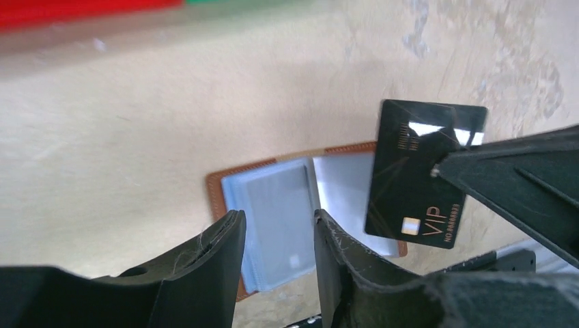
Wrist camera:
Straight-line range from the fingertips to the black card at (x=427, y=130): 3.6 in.
